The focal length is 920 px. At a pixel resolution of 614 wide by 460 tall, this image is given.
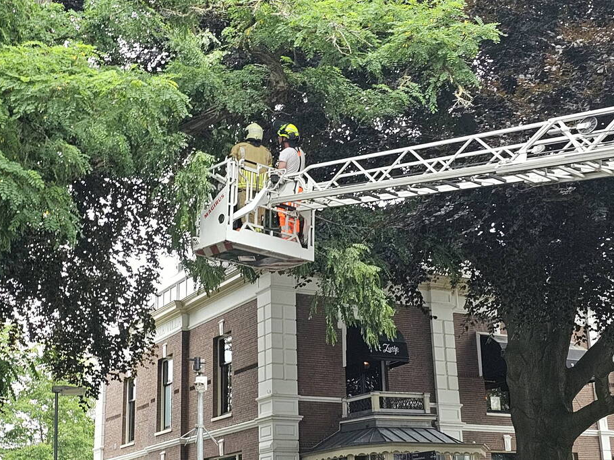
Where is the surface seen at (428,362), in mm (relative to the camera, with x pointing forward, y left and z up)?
(28079, -3713, -4043)

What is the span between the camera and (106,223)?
65.9 feet

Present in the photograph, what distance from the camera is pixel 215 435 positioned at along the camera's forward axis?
27738mm

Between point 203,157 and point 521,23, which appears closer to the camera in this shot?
point 203,157

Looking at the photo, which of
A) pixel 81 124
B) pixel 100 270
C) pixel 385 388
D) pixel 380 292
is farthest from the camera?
pixel 385 388

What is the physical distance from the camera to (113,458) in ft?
115

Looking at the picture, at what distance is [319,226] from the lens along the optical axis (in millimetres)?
18454

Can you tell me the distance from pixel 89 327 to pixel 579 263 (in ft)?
38.0

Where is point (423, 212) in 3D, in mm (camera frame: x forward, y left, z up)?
(19120, -2430, 365)

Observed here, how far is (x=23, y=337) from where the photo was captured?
24186mm

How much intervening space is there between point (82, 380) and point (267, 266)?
33.4 ft

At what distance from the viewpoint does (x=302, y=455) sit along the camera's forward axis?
24.9 m

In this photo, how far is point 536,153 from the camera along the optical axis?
13374mm

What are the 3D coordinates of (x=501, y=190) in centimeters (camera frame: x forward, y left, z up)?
(1802, -381, 77)

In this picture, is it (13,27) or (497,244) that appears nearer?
(13,27)

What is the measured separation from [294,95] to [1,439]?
113ft

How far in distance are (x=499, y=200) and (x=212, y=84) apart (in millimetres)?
6227

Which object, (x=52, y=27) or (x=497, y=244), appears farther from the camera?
(x=497, y=244)

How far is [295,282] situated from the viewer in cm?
2645

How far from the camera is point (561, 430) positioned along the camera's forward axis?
22.4 m

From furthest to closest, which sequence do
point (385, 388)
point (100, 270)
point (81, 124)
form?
1. point (385, 388)
2. point (100, 270)
3. point (81, 124)

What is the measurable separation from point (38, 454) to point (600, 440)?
90.4 ft

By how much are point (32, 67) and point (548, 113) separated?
9.86 meters
